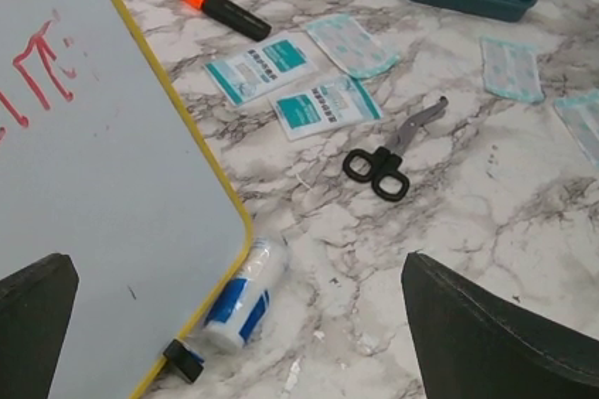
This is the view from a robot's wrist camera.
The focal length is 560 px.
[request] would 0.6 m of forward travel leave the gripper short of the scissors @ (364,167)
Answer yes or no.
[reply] no
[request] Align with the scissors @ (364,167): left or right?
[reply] right
